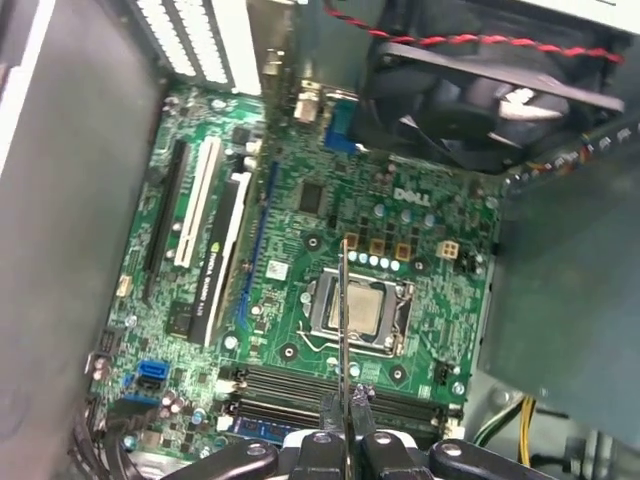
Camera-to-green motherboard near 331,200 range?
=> approx. 10.8 in
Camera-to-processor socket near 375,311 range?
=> approx. 10.4 in
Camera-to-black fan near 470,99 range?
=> approx. 6.5 in
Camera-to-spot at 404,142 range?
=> approx. 8.9 in
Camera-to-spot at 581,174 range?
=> approx. 8.4 in
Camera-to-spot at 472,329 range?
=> approx. 10.8 in
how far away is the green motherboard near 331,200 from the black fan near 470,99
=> approx. 4.9 in
